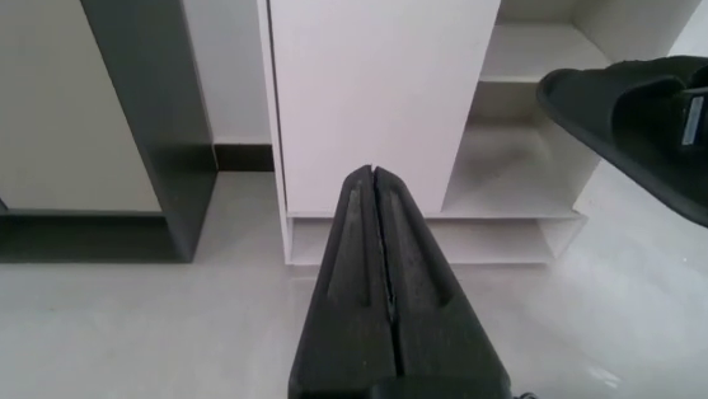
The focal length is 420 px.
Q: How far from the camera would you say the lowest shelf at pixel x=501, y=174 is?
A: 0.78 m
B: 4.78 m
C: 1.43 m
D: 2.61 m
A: A
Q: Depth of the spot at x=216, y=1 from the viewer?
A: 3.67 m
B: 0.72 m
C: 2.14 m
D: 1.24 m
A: B
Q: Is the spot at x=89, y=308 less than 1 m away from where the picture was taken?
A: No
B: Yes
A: B
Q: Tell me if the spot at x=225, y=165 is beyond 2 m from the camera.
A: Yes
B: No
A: B
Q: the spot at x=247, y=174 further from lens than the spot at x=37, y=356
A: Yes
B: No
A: A
